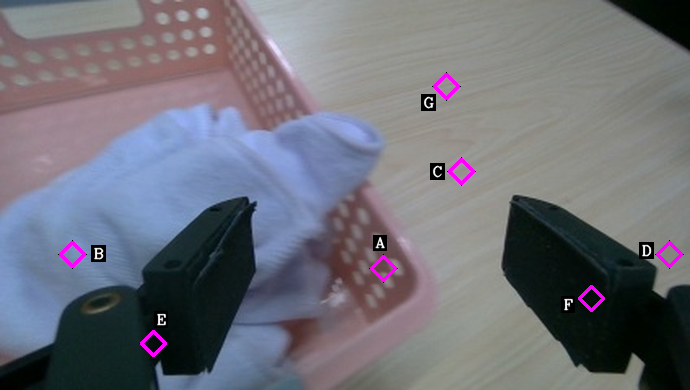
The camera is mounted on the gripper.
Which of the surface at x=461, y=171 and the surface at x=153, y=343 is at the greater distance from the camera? The surface at x=461, y=171.
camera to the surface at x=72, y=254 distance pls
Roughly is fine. ~165 millimeters.
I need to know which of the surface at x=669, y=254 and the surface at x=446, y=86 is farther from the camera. The surface at x=446, y=86.
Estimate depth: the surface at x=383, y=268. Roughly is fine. ~178 millimeters.
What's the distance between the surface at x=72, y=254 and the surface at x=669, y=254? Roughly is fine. ~410 millimeters.
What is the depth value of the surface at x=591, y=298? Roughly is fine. ~68 millimeters.
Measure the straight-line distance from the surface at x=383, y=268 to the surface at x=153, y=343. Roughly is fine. ~126 millimeters.
